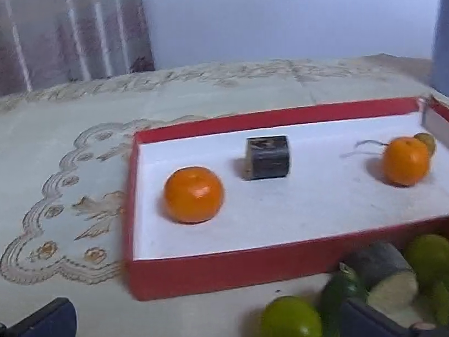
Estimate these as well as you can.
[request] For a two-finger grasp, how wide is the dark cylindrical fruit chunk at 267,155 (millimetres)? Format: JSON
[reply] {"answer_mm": 36}
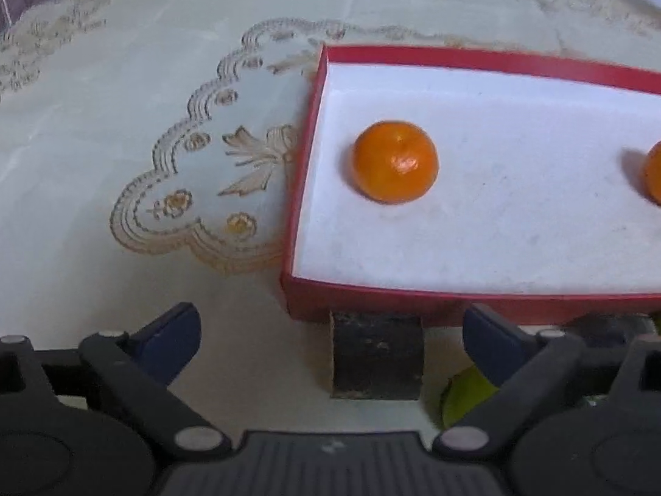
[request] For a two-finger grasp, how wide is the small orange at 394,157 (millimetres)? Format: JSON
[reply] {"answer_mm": 44}
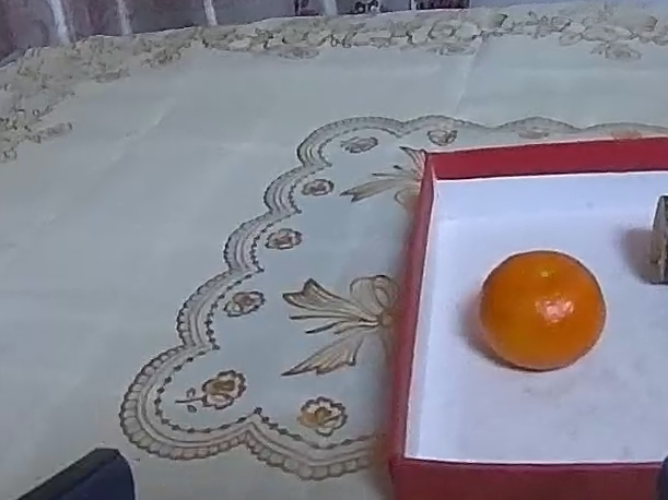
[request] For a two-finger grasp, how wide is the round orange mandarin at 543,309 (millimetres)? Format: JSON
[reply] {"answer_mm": 44}
